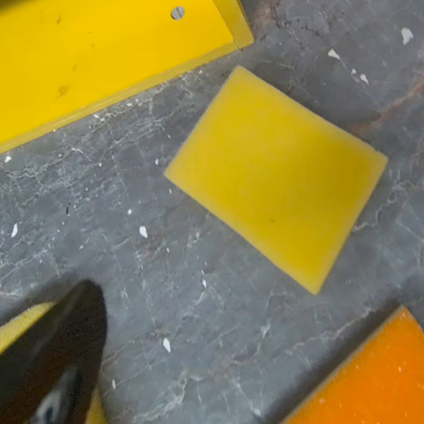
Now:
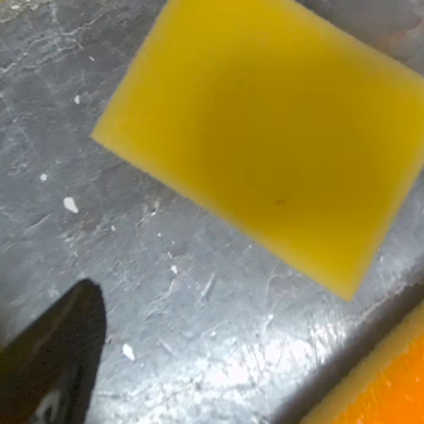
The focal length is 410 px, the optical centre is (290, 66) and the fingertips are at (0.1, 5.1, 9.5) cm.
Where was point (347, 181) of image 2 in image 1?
[317, 211]
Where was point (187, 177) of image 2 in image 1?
[217, 200]
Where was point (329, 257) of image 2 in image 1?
[302, 258]
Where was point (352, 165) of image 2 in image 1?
[321, 200]
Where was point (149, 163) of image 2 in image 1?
[195, 191]
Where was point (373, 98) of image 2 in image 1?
[334, 155]
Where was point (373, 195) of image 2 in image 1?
[331, 217]
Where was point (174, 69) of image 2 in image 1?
[215, 135]
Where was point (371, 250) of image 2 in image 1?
[331, 254]
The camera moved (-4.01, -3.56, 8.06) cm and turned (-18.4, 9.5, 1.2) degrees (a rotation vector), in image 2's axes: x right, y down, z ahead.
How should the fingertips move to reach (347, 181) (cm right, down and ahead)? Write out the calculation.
In image 1: (317, 211)
Lens distortion: small
Corrected for the turn = (317, 211) rotated by (18.4, -9.5, -1.2) degrees = (250, 74)
Parallax in y = 74 − 181 = -107 px
Pixels from centre = 74 − 66 = 8 px
Depth = (focal length × move down − pixels from centre × move ahead) / parallax = (410 × (-3.56) − 8 × 8.06) / (-107) = (-1459.6 − 64.48) / (-107) = -1524.08 / (-107) = 14.2 cm
Right of the camera ≈ 2.0 cm
Down from the camera ≈ 3.7 cm
Offset = (right, down, depth) − fingertips = (2.0, 3.7, 14.2) − (0.1, 5.1, 9.5) = (1.9, -1.4, 4.7) cm
Is that point where the fingertips would close? no
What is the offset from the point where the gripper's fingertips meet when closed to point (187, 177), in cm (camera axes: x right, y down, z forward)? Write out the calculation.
In image 1: (217, 200)
Lens distortion: small
Corrected for the turn = (217, 200) rotated by (18.4, -9.5, -1.2) degrees = (151, 68)
Parallax in y = 68 − 177 = -109 px
Pixels from centre = 68 − 66 = 2 px
Depth = (focal length × move down − pixels from centre × move ahead) / parallax = (410 × (-3.56) − 2 × 8.06) / (-109) = (-1459.6 − 16.12) / (-109) = -1475.72 / (-109) = 13.5 cm
Right of the camera ≈ -3.4 cm
Down from the camera ≈ 3.4 cm
Offset = (right, down, depth) − fingertips = (-3.4, 3.4, 13.5) − (0.1, 5.1, 9.5) = (-3.5, -1.7, 4.0) cm
Is that point where the fingertips would close? no
